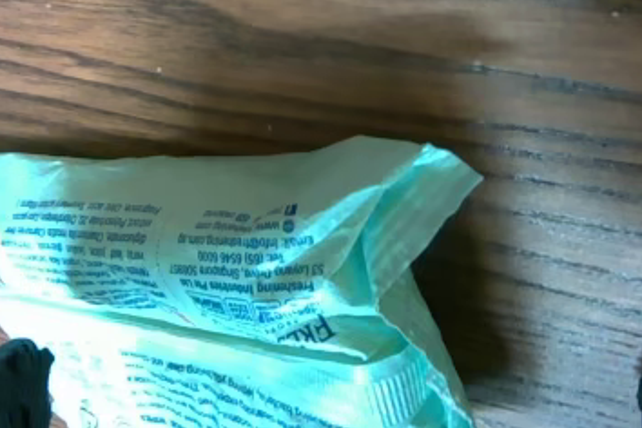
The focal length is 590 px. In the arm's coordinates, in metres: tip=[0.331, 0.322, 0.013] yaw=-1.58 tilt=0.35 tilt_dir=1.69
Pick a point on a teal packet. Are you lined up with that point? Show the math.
Teal packet: pixel (205, 278)
Where the gripper would land: (361, 372)
Gap right in the image ≈ -0.020 m
Gap up in the image ≈ 0.021 m
Image right, in the arm's axes = (cos(yaw), sin(yaw)) = (cos(-1.58), sin(-1.58)) = (-0.009, -1.000)
Image up, in the arm's axes = (-sin(yaw), cos(yaw)) = (1.000, -0.009)
Move = gap right × image right + gap up × image up = -0.020 × (-0.009, -1.000) + 0.021 × (1.000, -0.009) = (0.021, 0.020) m
Goal = tip + move = (0.331, 0.322) + (0.021, 0.020) = (0.352, 0.342) m
Length of the move = √(0.021² + 0.020²) = 0.029 m
Lined up (within 0.02 m)? 0.029 ≥ 0.02, so no
